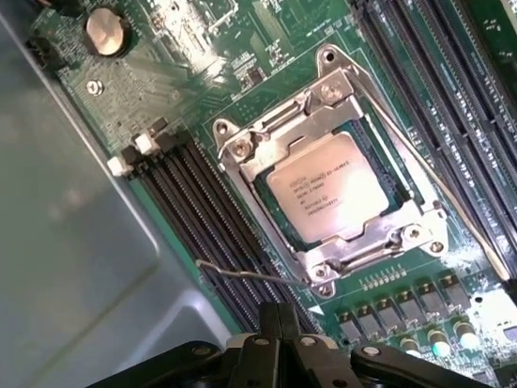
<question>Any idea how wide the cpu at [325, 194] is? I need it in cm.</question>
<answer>Around 4.3 cm.</answer>
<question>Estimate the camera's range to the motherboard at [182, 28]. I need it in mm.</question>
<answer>Around 164 mm.</answer>
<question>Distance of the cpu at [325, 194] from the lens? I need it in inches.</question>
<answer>Around 6.4 in.</answer>
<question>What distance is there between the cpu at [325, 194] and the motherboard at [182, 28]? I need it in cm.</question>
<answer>Around 9.7 cm.</answer>
